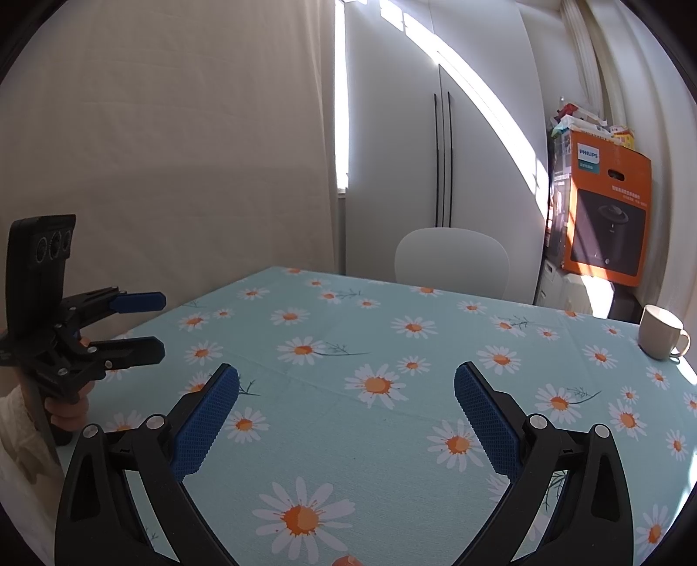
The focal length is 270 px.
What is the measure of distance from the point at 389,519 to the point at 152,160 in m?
0.56

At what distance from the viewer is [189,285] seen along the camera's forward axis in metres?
0.46

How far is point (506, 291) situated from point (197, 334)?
4.069 feet

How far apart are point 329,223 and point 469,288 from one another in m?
0.53

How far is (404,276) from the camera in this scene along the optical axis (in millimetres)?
904

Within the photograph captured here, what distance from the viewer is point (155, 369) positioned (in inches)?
10.31

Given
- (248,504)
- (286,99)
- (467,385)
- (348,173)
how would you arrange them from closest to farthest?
(467,385) → (248,504) → (286,99) → (348,173)

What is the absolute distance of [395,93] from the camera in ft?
3.31

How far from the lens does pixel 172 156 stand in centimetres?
36.8

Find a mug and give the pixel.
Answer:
(662, 333)

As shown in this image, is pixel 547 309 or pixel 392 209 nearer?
pixel 547 309

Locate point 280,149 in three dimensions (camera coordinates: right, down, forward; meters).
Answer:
(-0.166, -0.378, 0.634)

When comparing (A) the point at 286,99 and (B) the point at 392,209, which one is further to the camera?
(B) the point at 392,209

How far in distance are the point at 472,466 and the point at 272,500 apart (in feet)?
0.49

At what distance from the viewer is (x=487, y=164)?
3.108 feet

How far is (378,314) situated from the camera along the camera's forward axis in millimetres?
410

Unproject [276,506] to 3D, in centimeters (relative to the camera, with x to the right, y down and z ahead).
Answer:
(-4.4, 14.4, 13.3)

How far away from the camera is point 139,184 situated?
32.5cm
